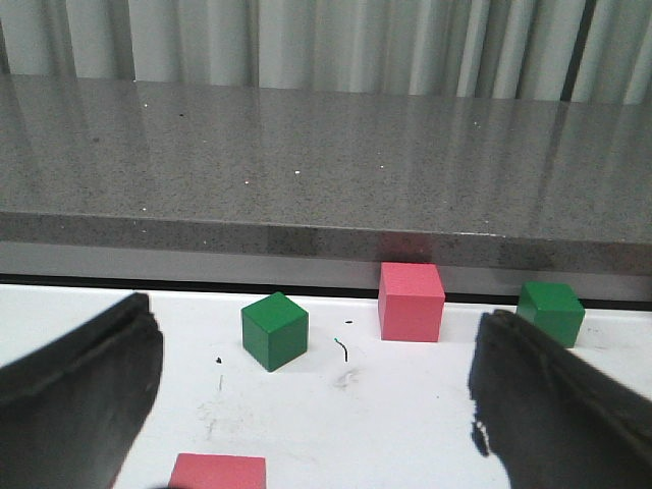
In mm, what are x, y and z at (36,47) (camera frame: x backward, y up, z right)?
(-1070, 371, -617)

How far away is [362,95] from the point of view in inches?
42.27

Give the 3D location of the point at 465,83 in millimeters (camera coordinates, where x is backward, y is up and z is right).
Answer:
(-1094, 302, 301)

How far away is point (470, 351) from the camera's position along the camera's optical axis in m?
0.514

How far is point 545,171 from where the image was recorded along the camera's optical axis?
725mm

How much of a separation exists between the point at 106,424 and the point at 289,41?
1.062 metres

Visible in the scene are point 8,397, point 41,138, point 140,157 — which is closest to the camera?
point 8,397

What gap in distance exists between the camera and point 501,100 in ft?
3.589

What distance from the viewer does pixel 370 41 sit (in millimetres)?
1063

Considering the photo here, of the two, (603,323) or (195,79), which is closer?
(603,323)

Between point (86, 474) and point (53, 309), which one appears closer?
point (86, 474)

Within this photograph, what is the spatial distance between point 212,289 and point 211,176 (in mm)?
151

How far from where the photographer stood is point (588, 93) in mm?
1100

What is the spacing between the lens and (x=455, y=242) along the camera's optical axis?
0.550 metres

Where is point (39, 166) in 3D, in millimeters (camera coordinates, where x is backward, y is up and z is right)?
(-655, 72, -374)

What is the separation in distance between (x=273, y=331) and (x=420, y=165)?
0.367 meters

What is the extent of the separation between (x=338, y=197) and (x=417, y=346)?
7.94 inches

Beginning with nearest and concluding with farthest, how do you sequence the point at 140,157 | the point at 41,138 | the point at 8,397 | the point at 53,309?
the point at 8,397 → the point at 53,309 → the point at 140,157 → the point at 41,138

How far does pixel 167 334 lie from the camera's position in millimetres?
518

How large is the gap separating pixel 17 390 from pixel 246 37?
111.7 cm

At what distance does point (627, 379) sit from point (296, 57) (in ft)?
2.838

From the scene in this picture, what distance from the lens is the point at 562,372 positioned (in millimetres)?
81

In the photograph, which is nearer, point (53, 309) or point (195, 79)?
point (53, 309)
